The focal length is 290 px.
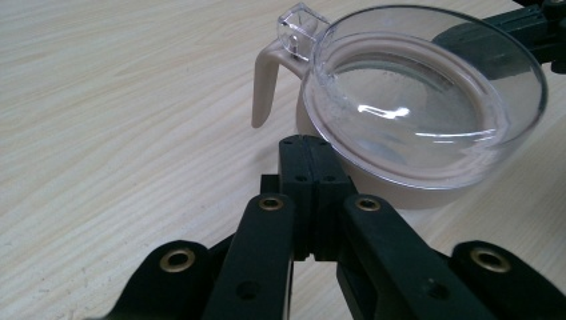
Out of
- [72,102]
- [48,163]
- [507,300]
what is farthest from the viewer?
[72,102]

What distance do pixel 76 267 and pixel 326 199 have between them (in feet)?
0.499

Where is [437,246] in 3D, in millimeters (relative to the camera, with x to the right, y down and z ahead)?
(94, 52, 176)

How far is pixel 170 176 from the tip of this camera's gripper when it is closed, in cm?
11.3

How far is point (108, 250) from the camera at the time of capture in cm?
16.2

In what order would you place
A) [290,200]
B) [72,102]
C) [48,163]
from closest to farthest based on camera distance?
[290,200], [48,163], [72,102]

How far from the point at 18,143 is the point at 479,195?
31.5cm

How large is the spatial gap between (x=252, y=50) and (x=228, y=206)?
15.1cm

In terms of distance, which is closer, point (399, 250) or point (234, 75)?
point (399, 250)

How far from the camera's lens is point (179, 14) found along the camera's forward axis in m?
0.283

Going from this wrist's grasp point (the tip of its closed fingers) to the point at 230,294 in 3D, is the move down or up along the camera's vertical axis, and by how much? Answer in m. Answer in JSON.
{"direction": "down", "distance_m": 0.021}

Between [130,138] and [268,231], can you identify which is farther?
[130,138]

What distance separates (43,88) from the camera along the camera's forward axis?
0.724 feet

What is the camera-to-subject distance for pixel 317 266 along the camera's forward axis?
0.540 feet

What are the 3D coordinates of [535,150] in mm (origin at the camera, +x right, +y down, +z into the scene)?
(195, -8, 222)

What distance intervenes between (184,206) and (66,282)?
0.070 meters

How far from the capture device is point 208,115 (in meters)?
0.218

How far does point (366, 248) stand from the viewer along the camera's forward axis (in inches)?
2.44

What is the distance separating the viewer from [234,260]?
56mm

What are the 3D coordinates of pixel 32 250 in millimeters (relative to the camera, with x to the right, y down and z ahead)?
(-138, 50, 159)

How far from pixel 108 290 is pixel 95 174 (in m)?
0.075

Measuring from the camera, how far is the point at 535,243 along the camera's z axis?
7.13 inches

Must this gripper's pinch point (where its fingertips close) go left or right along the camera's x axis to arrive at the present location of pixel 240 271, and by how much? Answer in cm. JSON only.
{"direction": "left", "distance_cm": 1.8}

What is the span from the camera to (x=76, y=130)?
20.3cm

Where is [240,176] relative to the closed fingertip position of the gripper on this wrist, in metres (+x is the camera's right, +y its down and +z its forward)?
(-0.038, 0.009, 0.080)

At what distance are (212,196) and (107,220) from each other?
62 millimetres
